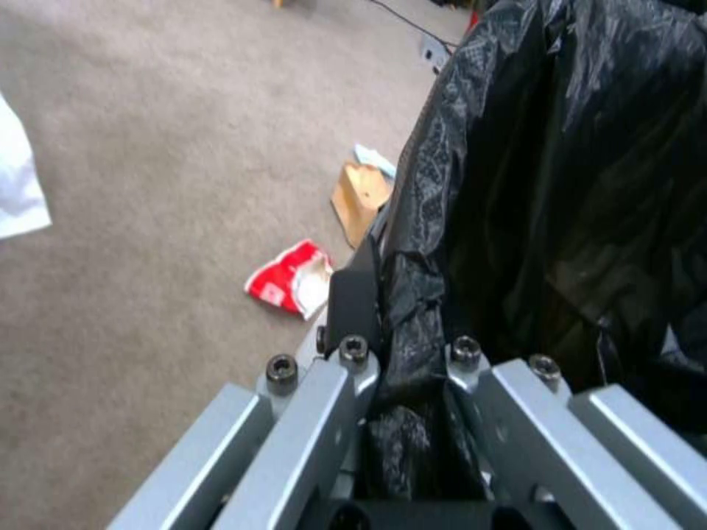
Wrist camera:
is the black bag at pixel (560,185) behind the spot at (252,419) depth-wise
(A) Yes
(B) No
(A)

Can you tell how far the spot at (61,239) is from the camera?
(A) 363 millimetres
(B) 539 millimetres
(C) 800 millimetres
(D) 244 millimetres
(B)

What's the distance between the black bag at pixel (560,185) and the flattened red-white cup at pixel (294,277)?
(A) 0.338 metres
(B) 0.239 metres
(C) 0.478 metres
(C)

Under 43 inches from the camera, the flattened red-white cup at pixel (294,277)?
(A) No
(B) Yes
(B)

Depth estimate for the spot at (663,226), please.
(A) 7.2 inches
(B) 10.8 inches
(A)

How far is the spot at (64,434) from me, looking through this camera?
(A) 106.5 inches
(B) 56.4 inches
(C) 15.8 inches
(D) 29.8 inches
(C)

